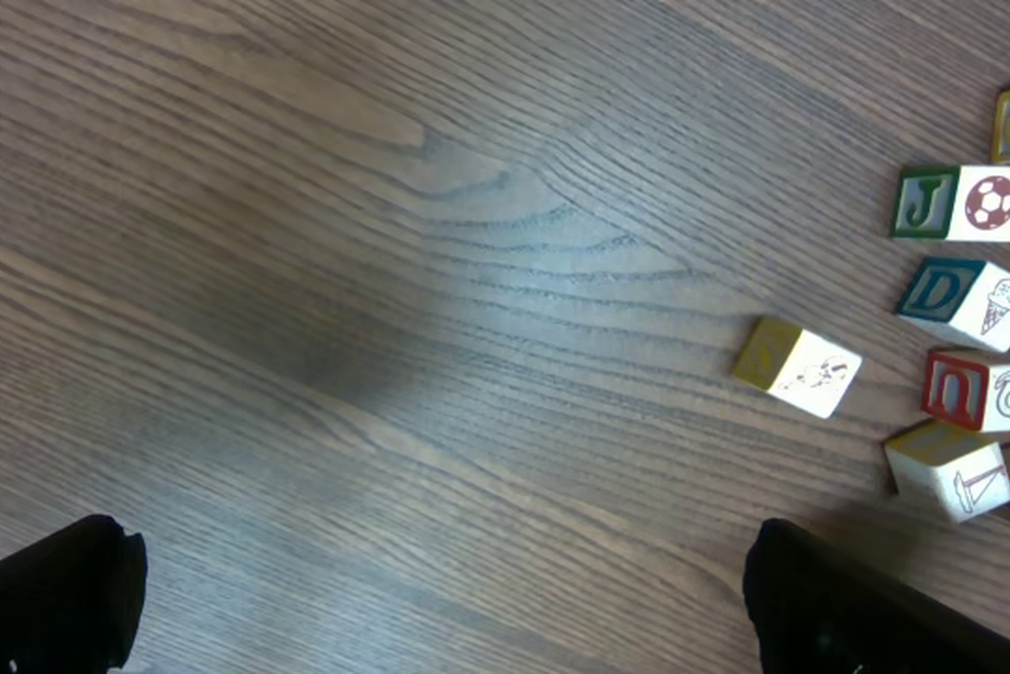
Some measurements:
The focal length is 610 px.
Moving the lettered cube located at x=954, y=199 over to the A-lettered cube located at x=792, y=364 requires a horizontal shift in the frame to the left.
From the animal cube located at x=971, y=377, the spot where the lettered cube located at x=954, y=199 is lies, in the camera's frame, 0.028 m to the left, 0.073 m up and 0.023 m back.
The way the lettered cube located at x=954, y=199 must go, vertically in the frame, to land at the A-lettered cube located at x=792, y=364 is down.
